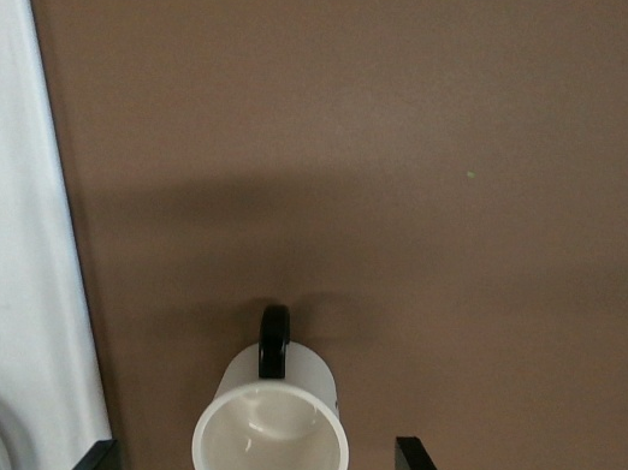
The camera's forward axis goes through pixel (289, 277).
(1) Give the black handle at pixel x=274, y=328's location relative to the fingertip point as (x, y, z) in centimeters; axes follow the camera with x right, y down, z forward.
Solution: (0.2, -2.7, 13.5)
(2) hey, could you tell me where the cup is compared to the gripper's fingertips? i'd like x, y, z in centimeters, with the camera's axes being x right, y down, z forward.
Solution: (-0.5, 6.6, 19.9)
